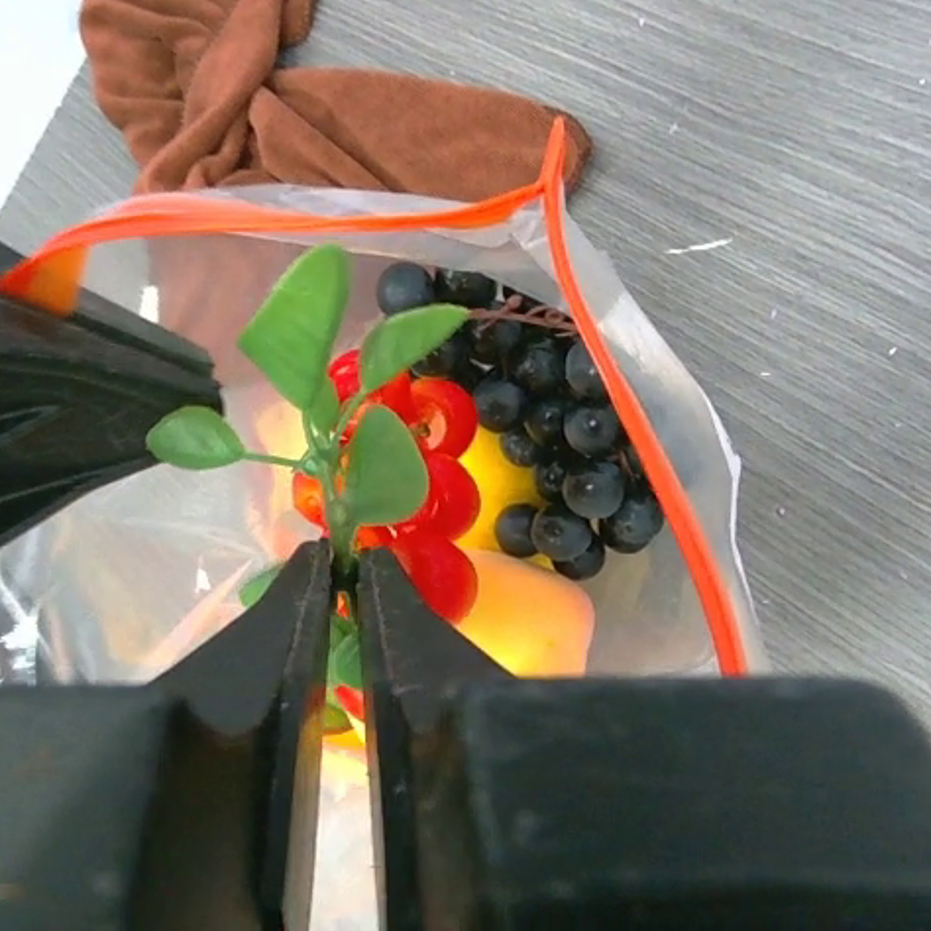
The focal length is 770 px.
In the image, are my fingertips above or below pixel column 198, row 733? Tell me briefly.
In the image, the fingertips are above pixel column 198, row 733.
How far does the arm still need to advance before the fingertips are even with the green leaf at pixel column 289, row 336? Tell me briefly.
Something like 2.0 centimeters.
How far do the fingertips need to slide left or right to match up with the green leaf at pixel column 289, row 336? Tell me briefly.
Approximately 0.9 centimeters to the left.
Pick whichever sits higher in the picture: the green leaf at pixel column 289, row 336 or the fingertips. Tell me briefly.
In the picture, the green leaf at pixel column 289, row 336 appears higher than the fingertips.
